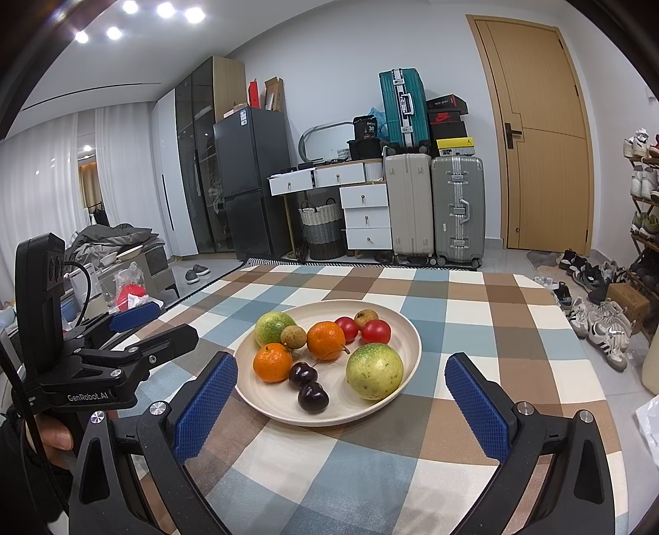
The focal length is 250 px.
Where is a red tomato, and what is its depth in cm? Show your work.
Position in the image: (376, 331)
Edge pixels: (361, 331), (391, 331)
Span in pixels = 391 - 361 = 30 px
Real span ≈ 3.6 cm
Depth = focal length × real span / span in pixels = 250 × 3.6 / 30 = 30.0 cm
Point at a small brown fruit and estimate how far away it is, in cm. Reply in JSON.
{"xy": [362, 316], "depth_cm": 32.8}
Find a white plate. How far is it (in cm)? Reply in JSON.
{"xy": [273, 400], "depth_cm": 24.2}
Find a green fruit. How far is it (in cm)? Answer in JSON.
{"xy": [374, 370], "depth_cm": 20.8}
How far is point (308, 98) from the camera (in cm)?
204.6
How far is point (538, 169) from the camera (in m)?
1.617
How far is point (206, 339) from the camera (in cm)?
36.8
